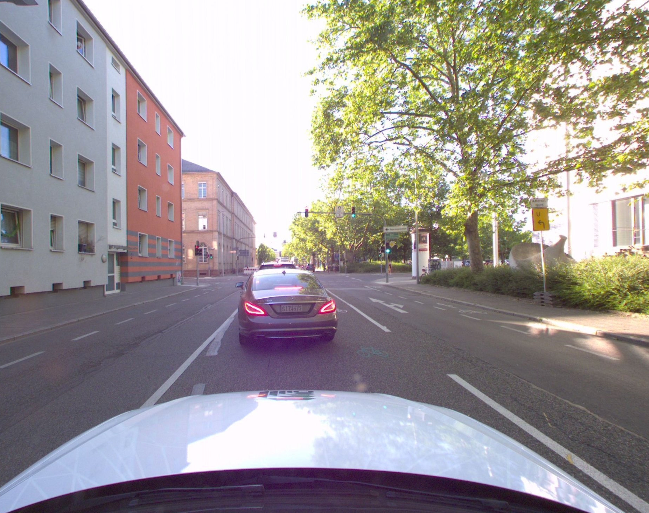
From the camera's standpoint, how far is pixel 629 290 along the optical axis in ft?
32.8

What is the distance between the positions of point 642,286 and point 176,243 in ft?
82.0

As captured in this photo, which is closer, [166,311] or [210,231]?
[166,311]

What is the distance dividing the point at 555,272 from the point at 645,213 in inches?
651

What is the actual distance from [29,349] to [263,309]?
4882 millimetres

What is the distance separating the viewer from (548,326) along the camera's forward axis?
8.98 meters

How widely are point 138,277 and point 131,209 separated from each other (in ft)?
12.5

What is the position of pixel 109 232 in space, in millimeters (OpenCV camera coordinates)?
(-10507, -1169, 15218)

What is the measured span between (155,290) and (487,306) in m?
17.0

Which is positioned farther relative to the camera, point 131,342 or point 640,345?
point 640,345

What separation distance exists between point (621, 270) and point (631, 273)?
227 mm

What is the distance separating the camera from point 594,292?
415 inches

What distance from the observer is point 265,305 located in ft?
18.6

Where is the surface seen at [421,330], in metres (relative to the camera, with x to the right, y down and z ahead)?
(2.11, 1.65, 8.02)

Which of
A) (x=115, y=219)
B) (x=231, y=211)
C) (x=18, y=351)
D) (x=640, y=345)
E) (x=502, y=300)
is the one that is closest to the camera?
(x=18, y=351)

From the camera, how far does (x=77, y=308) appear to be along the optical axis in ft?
36.9

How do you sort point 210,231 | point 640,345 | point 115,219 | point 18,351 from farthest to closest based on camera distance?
point 210,231, point 115,219, point 640,345, point 18,351

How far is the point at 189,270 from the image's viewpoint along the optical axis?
140 feet

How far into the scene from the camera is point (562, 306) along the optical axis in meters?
11.6

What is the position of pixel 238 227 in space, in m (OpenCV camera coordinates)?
(-16.37, -5.38, 61.38)

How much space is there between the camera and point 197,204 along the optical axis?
43.0 metres

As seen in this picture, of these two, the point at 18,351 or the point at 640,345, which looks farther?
the point at 640,345

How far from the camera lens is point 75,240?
12492 millimetres
